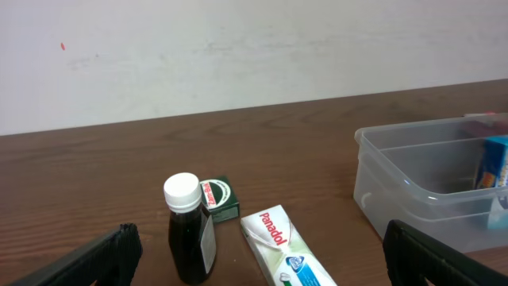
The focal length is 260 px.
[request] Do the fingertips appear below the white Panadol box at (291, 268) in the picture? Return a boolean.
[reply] False.
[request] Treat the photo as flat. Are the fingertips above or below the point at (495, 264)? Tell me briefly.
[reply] In the photo, the fingertips are above the point at (495, 264).
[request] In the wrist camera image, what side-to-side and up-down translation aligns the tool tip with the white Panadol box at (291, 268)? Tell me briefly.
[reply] It needs 3.2 centimetres right and 13.0 centimetres down.
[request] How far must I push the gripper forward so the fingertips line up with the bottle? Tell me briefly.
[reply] Around 9.1 centimetres forward.
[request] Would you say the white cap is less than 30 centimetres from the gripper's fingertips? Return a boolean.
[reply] true
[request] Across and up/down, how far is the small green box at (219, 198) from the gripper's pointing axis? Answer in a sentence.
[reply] It's 4.5 centimetres left and 12.9 centimetres down in the gripper's frame.
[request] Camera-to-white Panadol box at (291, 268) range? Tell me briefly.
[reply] It's 23.0 centimetres away.
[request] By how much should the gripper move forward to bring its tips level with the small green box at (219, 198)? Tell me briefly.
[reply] Around 18.7 centimetres forward.
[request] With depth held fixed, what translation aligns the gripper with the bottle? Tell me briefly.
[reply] Approximately 5.4 centimetres left and 9.6 centimetres down.
